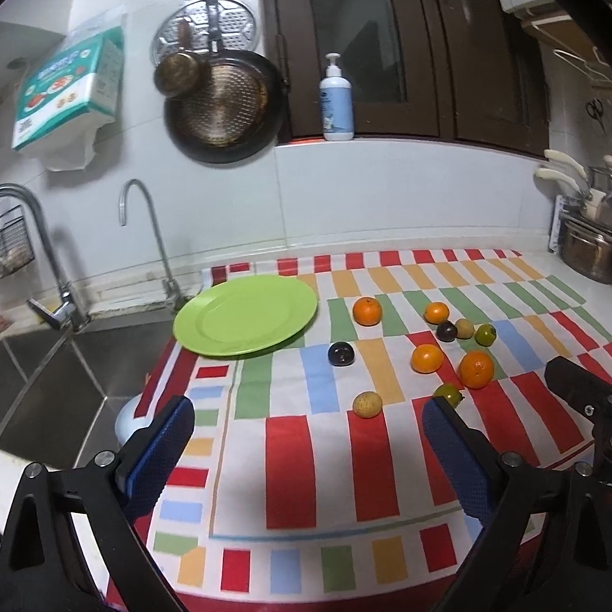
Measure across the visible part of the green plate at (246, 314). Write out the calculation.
Physical span ~ 21.8 cm
Opposite edges: (173, 332), (316, 298)
Span in pixels = sqrt((316 - 173)**2 + (332 - 298)**2) = 147 px
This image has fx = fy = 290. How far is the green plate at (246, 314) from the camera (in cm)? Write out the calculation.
Depth = focal length * physical span / span in pixels = 290 * 21.8 / 147 = 43.0 cm
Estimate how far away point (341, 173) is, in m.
0.507
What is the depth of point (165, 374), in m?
0.344
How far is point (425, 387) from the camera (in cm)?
28.9
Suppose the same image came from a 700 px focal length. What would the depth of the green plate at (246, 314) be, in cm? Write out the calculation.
Depth = focal length * physical span / span in pixels = 700 * 21.8 / 147 = 103.8 cm
